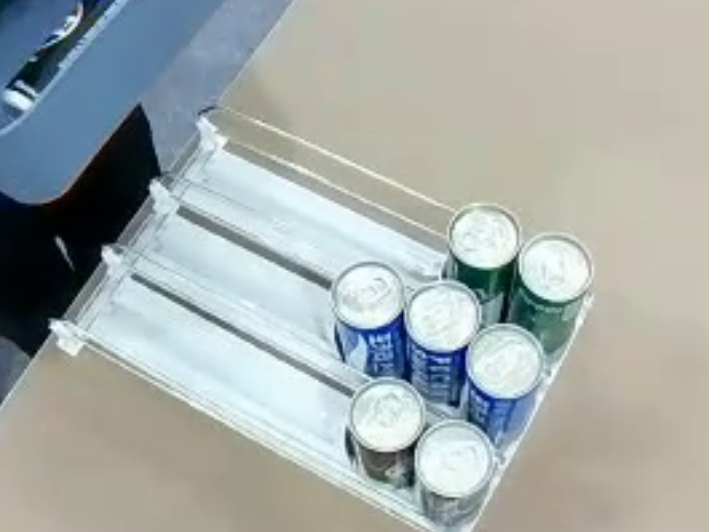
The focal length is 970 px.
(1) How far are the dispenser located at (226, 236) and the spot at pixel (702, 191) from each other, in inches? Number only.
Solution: 16.9
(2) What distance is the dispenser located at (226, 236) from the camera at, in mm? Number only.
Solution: 836
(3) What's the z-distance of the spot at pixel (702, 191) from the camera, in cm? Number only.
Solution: 82.9
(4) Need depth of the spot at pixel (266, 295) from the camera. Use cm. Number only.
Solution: 80.7
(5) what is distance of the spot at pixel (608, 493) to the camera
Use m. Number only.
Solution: 0.723
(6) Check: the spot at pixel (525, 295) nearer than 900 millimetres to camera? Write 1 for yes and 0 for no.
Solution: 1
